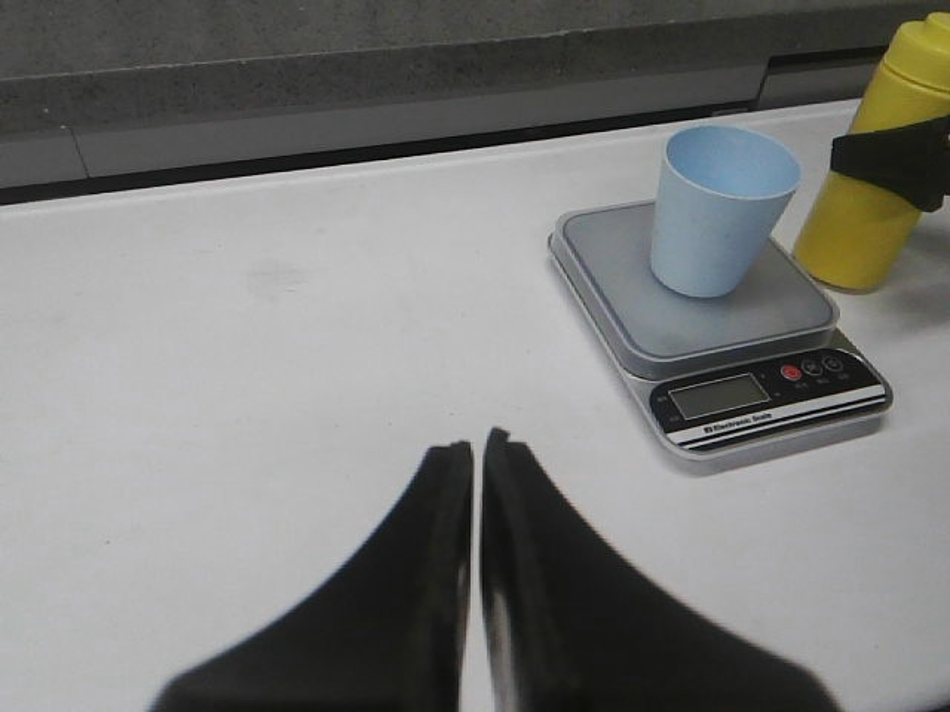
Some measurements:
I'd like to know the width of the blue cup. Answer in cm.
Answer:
6.5cm.
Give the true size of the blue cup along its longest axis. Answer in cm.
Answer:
10.0cm.
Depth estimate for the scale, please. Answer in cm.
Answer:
42.6cm.
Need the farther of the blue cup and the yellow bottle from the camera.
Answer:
The yellow bottle.
